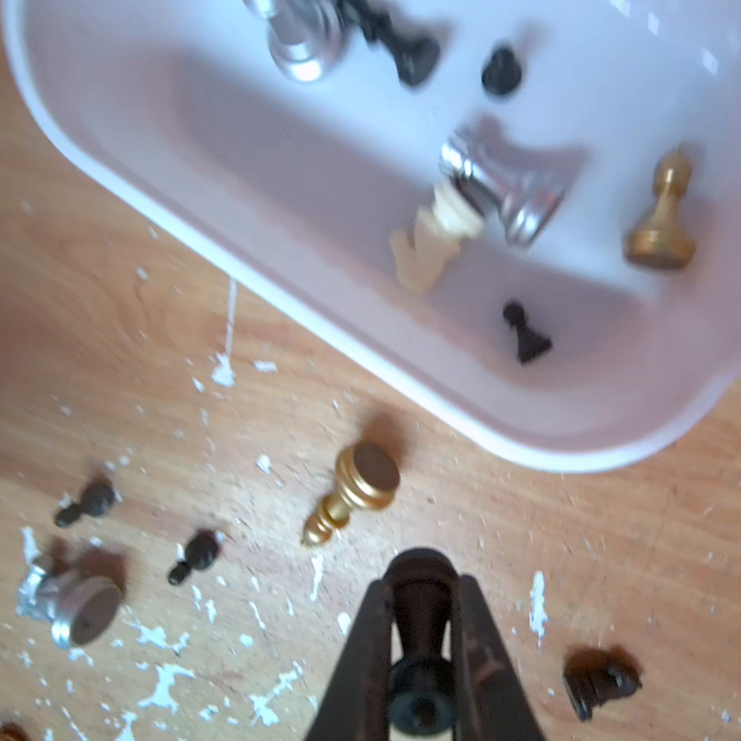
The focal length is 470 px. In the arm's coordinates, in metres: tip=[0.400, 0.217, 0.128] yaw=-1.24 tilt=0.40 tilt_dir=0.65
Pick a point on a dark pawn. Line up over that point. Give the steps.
Dark pawn: pixel (420, 628)
Spot straight below the gripper: (426, 604)
Offset right in the image ≈ 0.000 m
Offset up in the image ≈ 0.002 m
Image right, in the arm's axes = (cos(yaw), sin(yaw)) = (cos(-1.24), sin(-1.24)) = (0.325, -0.946)
Image up, in the arm's axes = (-sin(yaw), cos(yaw)) = (0.946, 0.325)
Move = offset right * image right + offset up * image up = 0.000 * (0.325, -0.946) + 0.002 * (0.946, 0.325) = (0.002, 0.001) m
Target = tip + move = (0.400, 0.217) + (0.002, 0.001) = (0.402, 0.218) m
Length of the move = sqrt(0.002^2 + 0.001^2) = 0.002 m
Already lined up (within 0.02 m)? 0.002 < 0.02, so yes
